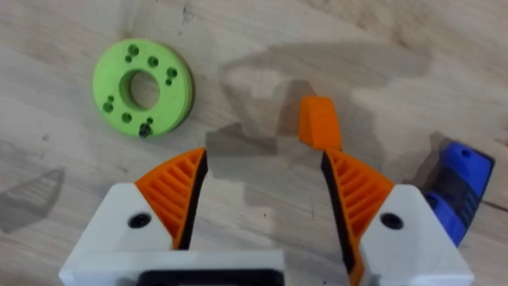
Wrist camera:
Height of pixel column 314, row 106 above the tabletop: 3.7 centimetres
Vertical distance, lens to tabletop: 28.4 centimetres
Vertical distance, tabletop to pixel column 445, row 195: 3.1 centimetres
